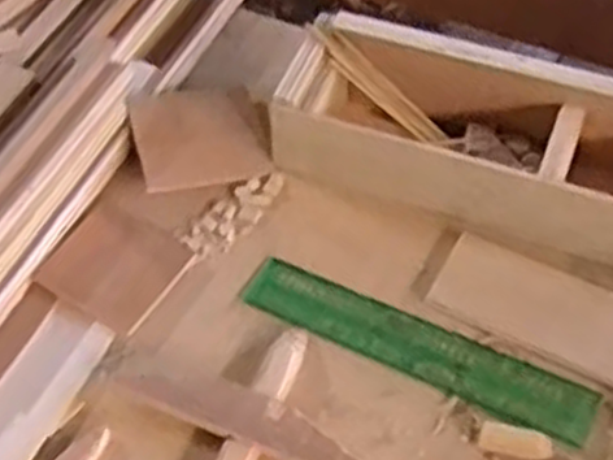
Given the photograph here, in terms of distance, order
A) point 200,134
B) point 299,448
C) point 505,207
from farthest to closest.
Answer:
point 200,134 → point 505,207 → point 299,448

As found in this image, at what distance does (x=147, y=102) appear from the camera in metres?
0.79

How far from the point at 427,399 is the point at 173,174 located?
0.843 feet

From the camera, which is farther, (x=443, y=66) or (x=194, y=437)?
(x=443, y=66)

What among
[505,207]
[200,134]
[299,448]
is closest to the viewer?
[299,448]

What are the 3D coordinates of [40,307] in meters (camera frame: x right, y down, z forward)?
(-0.190, 0.055, 0.700)

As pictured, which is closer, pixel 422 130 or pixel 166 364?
pixel 166 364

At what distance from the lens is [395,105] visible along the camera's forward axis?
2.491 feet

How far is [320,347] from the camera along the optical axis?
2.236ft

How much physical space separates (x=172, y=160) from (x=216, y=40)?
138 mm

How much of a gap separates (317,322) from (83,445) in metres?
0.18

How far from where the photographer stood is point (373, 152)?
2.337 ft

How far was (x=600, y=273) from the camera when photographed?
2.350 feet

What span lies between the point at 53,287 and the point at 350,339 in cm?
21.4

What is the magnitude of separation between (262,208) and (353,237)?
0.239ft

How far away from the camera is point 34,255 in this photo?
70.5cm

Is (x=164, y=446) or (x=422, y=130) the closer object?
(x=164, y=446)

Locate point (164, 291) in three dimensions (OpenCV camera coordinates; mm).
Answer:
(-103, 44, 710)

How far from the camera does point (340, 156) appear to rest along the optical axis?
2.391ft

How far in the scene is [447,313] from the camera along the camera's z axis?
2.323 ft

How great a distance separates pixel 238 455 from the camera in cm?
62.7

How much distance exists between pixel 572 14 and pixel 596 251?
49.3 centimetres

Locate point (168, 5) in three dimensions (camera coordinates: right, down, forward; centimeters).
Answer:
(-12.0, -19.4, 85.2)
